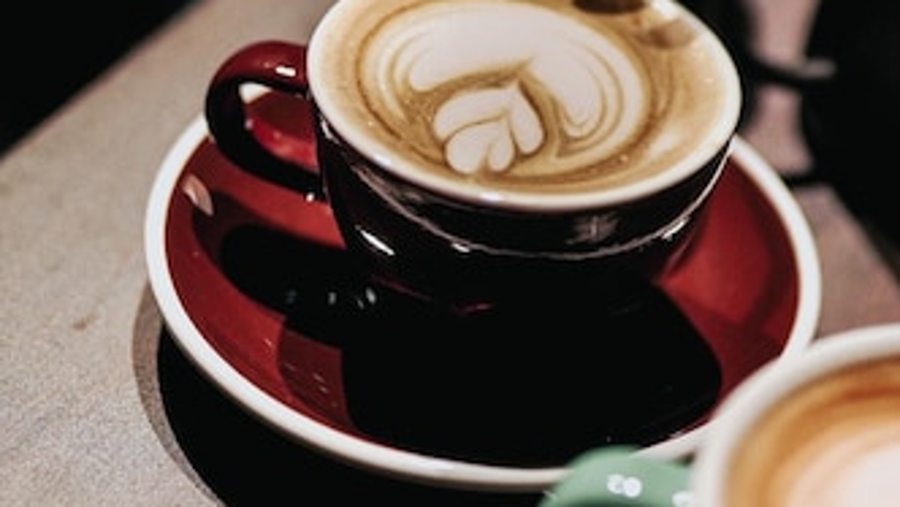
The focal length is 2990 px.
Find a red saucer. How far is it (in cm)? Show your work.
Location: (299, 296)
Edge pixels: (158, 302), (814, 329)
Size in pixels = sqrt((814 - 158)^2 + (329 - 302)^2) = 657 px
True size: about 14.1 cm
Distance from the camera = focal length * true size / size in pixels = 2990 * 14.1 / 657 = 64.2 cm
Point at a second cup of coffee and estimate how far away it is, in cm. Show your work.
Location: (500, 126)
Edge pixels: (207, 109), (733, 136)
Size in pixels = sqrt((733 - 207)^2 + (136 - 109)^2) = 527 px
True size: about 10.8 cm
Distance from the camera = focal length * true size / size in pixels = 2990 * 10.8 / 527 = 61.3 cm
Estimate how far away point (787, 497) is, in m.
0.54
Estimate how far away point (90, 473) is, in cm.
61.1
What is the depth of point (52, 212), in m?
0.67
